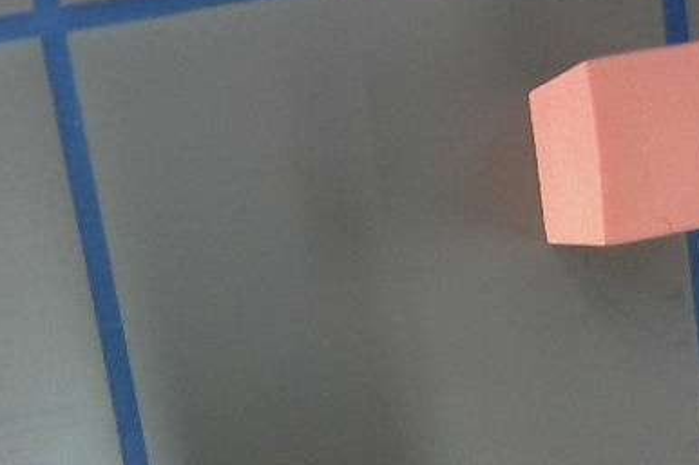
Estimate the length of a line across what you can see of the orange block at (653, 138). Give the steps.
Real size ≈ 6.1 cm
Endpoints: (640, 51), (669, 233)
Size in pixels = √((669 − 640)² + (233 − 51)²) = 184 px
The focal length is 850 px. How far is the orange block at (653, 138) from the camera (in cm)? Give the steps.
Depth = focal length × real size / size in pixels = 850 × 6.1 / 184 = 28.2 cm
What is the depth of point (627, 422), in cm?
35.1
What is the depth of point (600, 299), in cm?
34.6
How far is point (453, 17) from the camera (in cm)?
33.1
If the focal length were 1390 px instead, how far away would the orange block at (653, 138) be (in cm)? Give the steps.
Depth = focal length × real size / size in pixels = 1390 × 6.1 / 184 = 46.1 cm
